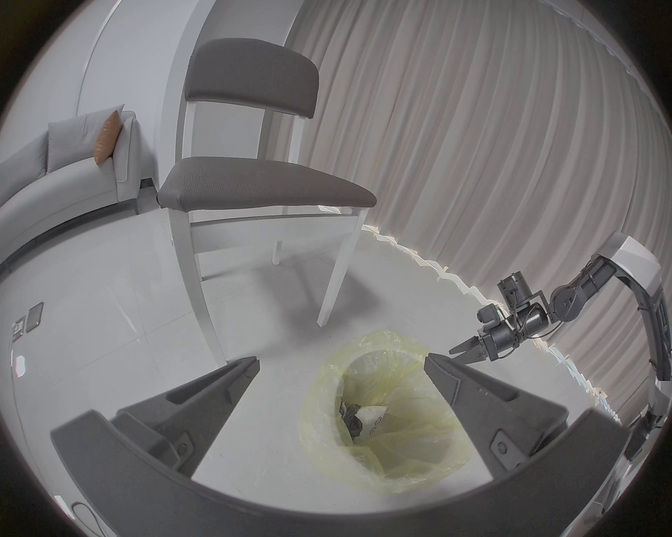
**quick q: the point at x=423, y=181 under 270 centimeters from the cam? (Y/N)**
Y.

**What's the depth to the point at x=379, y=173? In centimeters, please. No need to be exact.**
126

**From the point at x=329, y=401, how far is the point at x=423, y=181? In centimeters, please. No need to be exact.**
136

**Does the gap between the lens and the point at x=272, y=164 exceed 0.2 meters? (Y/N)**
Y.

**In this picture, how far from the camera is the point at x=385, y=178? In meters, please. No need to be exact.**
1.26

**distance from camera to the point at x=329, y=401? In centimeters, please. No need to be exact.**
21

